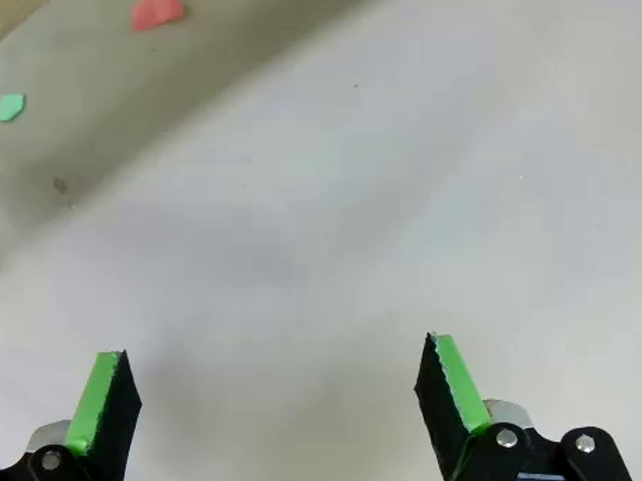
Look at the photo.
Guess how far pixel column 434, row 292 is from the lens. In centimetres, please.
23.1 cm
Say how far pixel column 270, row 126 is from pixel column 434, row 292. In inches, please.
4.3 in
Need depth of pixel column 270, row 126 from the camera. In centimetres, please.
23.6 cm
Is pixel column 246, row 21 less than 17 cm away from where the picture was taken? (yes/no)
No
